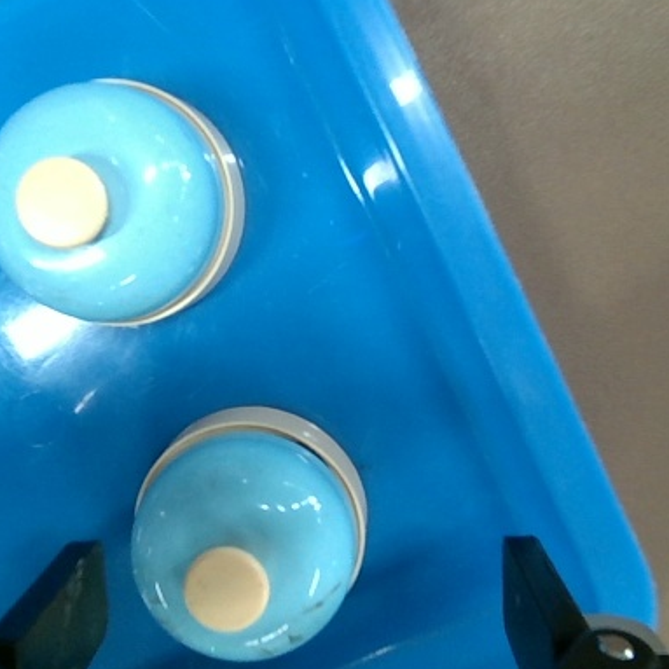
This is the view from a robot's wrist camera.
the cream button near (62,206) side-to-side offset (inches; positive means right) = -2
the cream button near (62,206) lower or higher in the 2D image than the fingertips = higher
